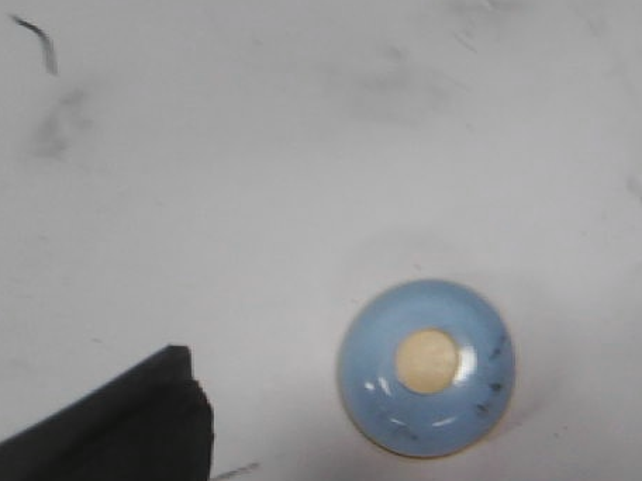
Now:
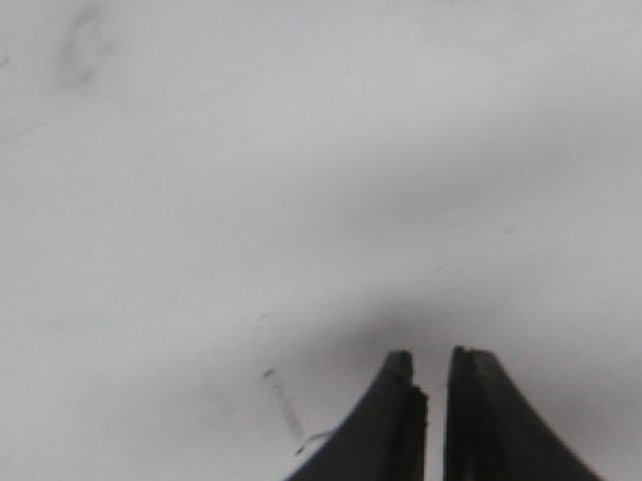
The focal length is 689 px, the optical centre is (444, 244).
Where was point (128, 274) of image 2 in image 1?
[79, 310]
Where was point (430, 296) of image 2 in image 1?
[355, 323]
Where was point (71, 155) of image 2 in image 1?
[41, 209]
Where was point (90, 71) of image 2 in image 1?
[67, 141]
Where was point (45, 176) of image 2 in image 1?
[16, 227]
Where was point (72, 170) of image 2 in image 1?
[40, 222]
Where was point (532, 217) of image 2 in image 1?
[445, 252]
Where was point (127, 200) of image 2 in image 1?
[86, 246]
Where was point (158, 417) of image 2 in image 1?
hidden
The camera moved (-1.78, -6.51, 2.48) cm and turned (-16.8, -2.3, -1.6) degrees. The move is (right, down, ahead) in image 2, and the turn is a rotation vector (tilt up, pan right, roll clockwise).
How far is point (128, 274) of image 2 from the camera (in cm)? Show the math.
In image 1: (79, 310)
Lens distortion: small
With the camera's turn undone = (79, 310) rotated by (16.8, 2.3, 1.6) degrees = (109, 97)
Disparity in y = 97 - 274 = -177 px
Pixels from centre = 97 - 244 = -147 px
Depth = (focal length * move down - pixels from centre * move ahead) / disparity = (689 * (-6.51) - (-147) * 2.48) / (-177) = (-4485.39 - (-364.56)) / (-177) = -4120.83 / (-177) = 23.3 cm
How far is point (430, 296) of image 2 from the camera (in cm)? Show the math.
In image 1: (355, 323)
Lens distortion: small
With the camera's turn undone = (355, 323) rotated by (16.8, 2.3, 1.6) degrees = (383, 117)
Disparity in y = 117 - 296 = -179 px
Pixels from centre = 117 - 244 = -127 px
Depth = (focal length * move down - pixels from centre * move ahead) / disparity = (689 * (-6.51) - (-127) * 2.48) / (-179) = (-4485.39 - (-314.96)) / (-179) = -4170.43 / (-179) = 23.3 cm
